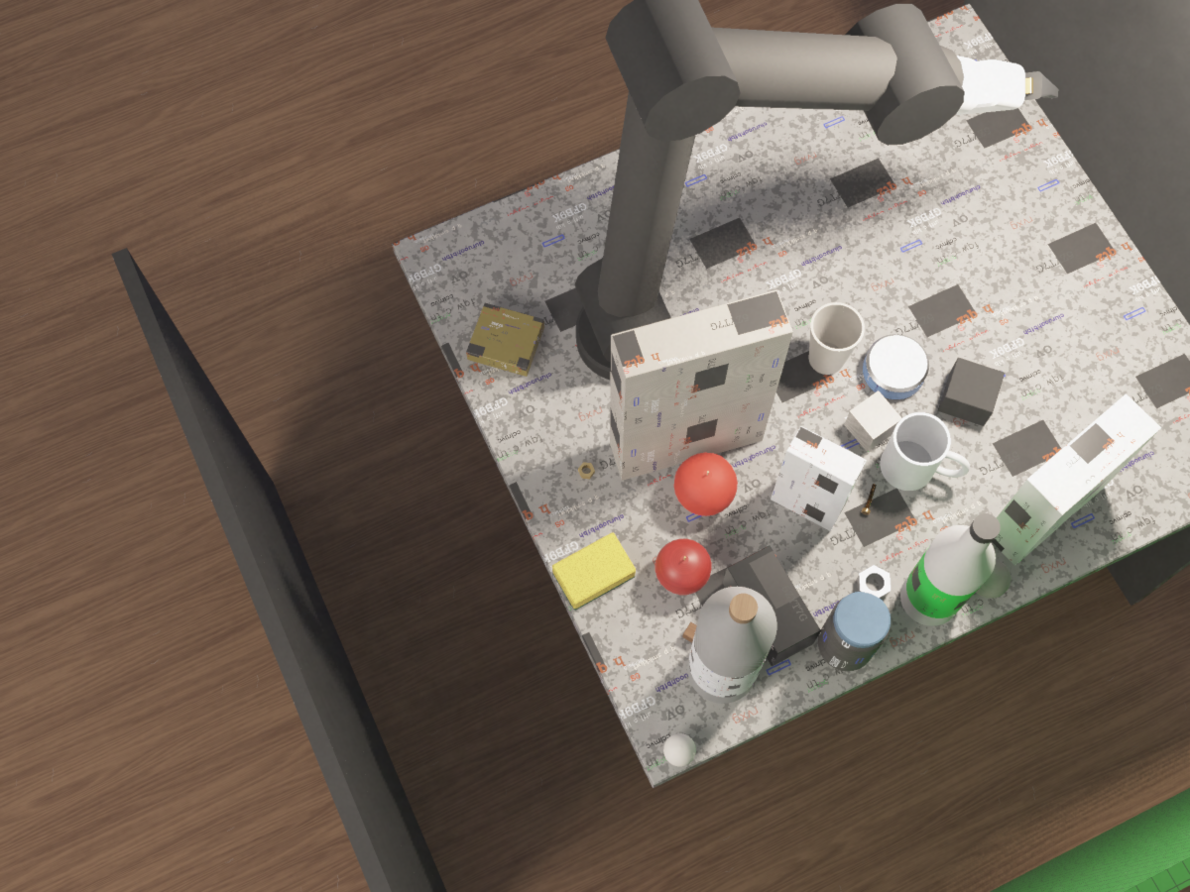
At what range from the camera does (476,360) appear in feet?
6.641

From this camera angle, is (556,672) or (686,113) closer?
(686,113)

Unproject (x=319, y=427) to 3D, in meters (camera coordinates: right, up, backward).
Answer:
(-0.501, 0.033, -2.703)

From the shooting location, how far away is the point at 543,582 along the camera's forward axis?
2.598 m

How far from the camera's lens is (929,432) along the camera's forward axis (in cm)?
193.4

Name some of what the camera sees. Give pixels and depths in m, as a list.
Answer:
- bottle (950, 571): 1.714 m
- box (695, 383): 1.725 m

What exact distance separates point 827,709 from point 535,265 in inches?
37.45

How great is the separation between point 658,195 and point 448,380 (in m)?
1.170

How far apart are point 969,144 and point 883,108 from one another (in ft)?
2.126

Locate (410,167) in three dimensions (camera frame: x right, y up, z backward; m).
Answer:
(-0.361, 0.544, -2.896)

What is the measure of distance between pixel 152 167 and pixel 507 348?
1230 mm

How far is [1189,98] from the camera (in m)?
1.838

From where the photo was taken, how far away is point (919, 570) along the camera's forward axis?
179.6 cm

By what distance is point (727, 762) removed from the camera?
97.88 inches

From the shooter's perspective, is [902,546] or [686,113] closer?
[686,113]

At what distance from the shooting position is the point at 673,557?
6.119 feet

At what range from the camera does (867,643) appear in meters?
1.753

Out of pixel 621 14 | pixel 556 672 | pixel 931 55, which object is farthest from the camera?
pixel 556 672
